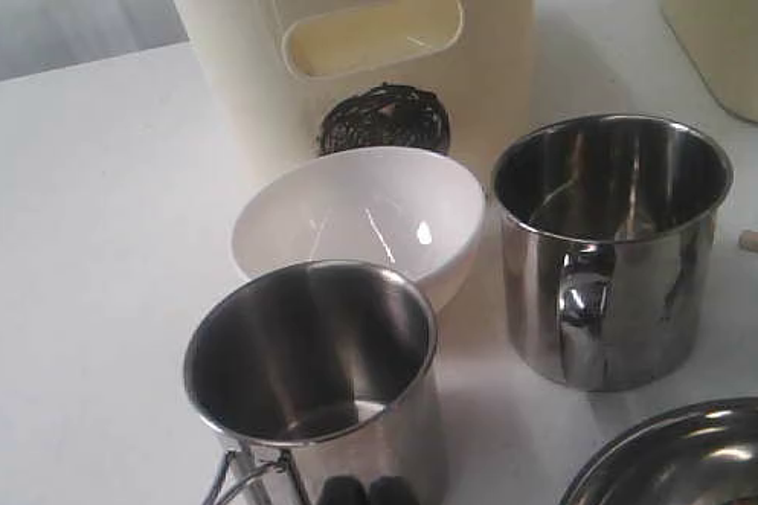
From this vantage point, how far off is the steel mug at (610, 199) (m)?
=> 0.319 m.
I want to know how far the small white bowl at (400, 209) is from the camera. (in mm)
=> 368 mm.
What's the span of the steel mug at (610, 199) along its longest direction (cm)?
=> 10.9 cm.
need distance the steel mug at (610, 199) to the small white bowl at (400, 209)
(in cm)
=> 9.9 cm.
